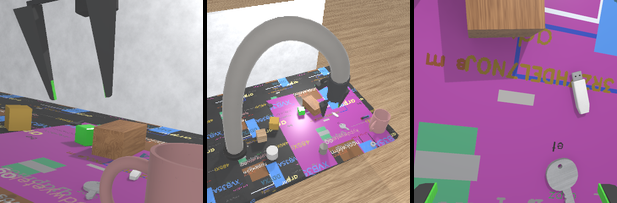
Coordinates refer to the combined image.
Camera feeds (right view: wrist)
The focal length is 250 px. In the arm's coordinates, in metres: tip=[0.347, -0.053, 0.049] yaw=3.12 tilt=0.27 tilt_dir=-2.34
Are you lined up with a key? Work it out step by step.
Key: at (562, 177)
Where the gripper would land: (498, 135)
Offset right in the image ≈ 0.054 m
Offset up in the image ≈ -0.037 m
Image right, in the arm's axes = (cos(yaw), sin(yaw)) = (cos(3.12), sin(3.12)) = (-1.000, 0.022)
Image up, in the arm's axes = (-sin(yaw), cos(yaw)) = (-0.022, -1.000)
Move = offset right × image right + offset up × image up = 0.054 × (-1.000, 0.022) + (-0.037) × (-0.022, -1.000) = (-0.053, 0.038) m
New position = tip + move = (0.347, -0.053) + (-0.053, 0.038) = (0.294, -0.015) m
Distance to move = √((-0.053)² + 0.038²) = 0.065 m
Lined up (within 0.02 m)? 0.065 ≥ 0.02, so no
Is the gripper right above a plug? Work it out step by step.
Plug: at (580, 92)
Where the gripper would land: (498, 135)
Offset right in the image ≈ 0.065 m
Offset up in the image ≈ 0.034 m
Image right, in the arm's axes = (cos(yaw), sin(yaw)) = (cos(3.12), sin(3.12)) = (-1.000, 0.022)
Image up, in the arm's axes = (-sin(yaw), cos(yaw)) = (-0.022, -1.000)
Move = offset right × image right + offset up × image up = 0.065 × (-1.000, 0.022) + 0.034 × (-0.022, -1.000) = (-0.066, -0.033) m
New position = tip + move = (0.347, -0.053) + (-0.066, -0.033) = (0.281, -0.086) m
Distance to move = √((-0.066)² + (-0.033)²) = 0.074 m
Lined up (within 0.02 m)? 0.074 ≥ 0.02, so no
